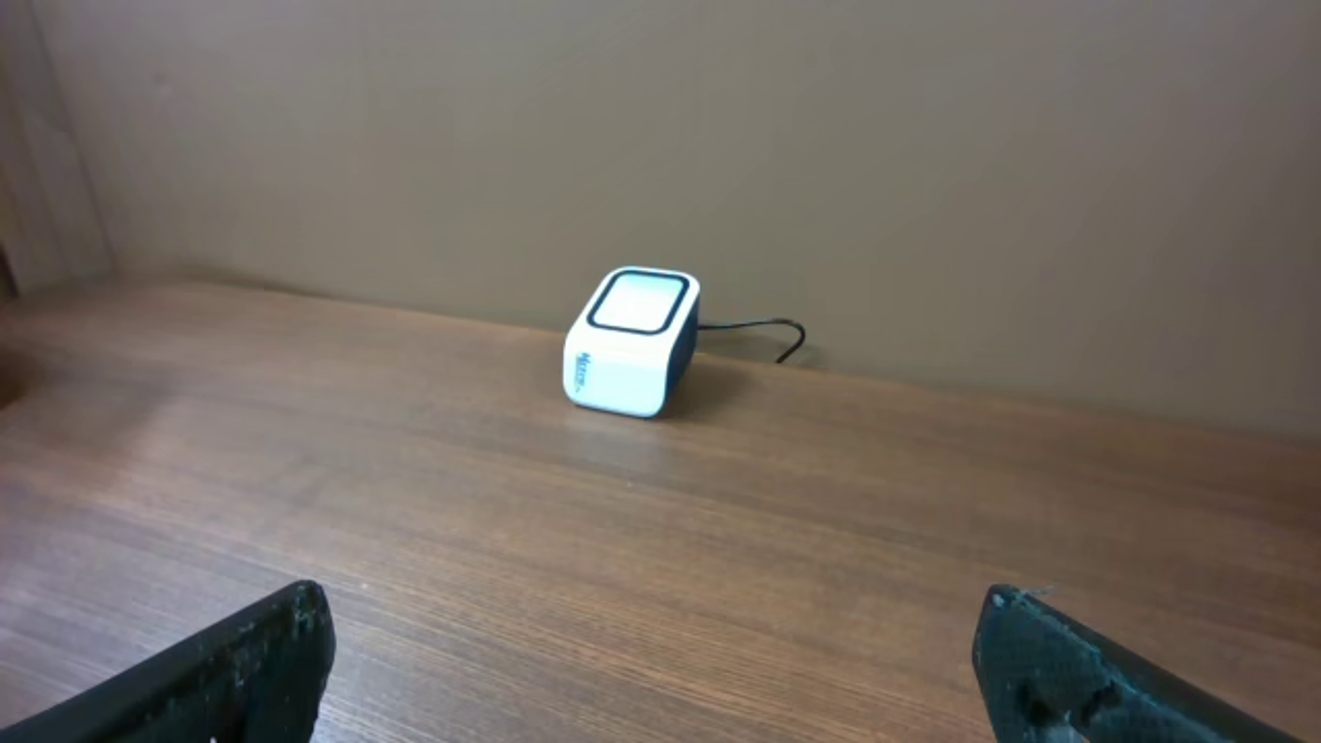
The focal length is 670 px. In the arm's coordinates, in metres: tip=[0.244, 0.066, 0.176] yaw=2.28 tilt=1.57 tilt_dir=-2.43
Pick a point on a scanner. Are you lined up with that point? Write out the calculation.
Scanner: pixel (634, 341)
Going straight down, the gripper lands: below the image
Gap right in the image ≈ -0.018 m
Gap up in the image ≈ 0.417 m
Image right, in the arm's axes = (cos(yaw), sin(yaw)) = (cos(2.28), sin(2.28)) = (-0.651, 0.759)
Image up, in the arm's axes = (-sin(yaw), cos(yaw)) = (-0.759, -0.651)
Move = gap right × image right + gap up × image up = -0.018 × (-0.651, 0.759) + 0.417 × (-0.759, -0.651) = (-0.305, -0.285) m
New position = tip + move = (0.244, 0.066) + (-0.305, -0.285) = (-0.061, -0.219) m
Length of the move = √((-0.305)² + (-0.285)²) = 0.417 m
Lined up (within 0.02 m)? 0.417 ≥ 0.02, so no
